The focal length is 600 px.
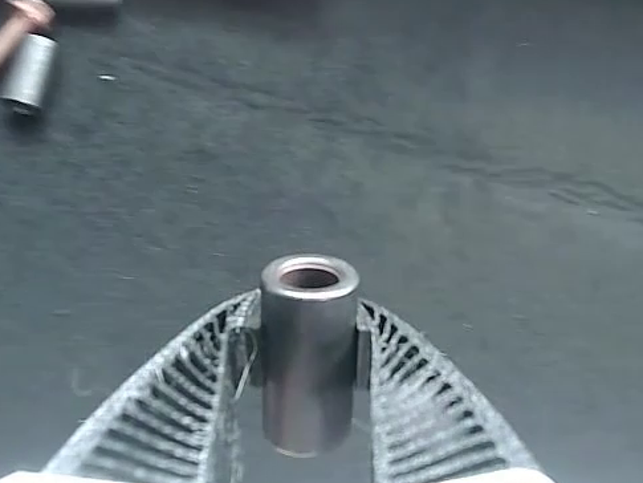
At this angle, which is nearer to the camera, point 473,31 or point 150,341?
point 150,341

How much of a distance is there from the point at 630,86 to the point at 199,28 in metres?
0.265

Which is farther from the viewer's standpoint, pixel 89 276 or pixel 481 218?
pixel 481 218

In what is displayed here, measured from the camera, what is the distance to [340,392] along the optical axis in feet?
0.416

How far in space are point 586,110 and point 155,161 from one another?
0.835 ft

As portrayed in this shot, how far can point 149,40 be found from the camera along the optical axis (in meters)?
0.315

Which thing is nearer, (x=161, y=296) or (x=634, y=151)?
(x=161, y=296)

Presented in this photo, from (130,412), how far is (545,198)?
29.8 cm

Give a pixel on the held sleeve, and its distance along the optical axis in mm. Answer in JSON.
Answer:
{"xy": [309, 366], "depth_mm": 122}

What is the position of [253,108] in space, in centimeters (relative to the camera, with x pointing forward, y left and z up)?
(31.9, 3.6, 7.1)

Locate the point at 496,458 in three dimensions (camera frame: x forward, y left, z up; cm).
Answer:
(8.8, -2.6, -3.2)

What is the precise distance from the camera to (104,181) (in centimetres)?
29.5

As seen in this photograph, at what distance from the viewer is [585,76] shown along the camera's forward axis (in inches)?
14.34

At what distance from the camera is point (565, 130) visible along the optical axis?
0.353 metres

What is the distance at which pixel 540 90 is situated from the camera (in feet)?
1.167

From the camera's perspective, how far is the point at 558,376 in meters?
0.319

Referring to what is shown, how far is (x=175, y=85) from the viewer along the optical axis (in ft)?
1.025

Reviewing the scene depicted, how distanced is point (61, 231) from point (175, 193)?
5.5 cm
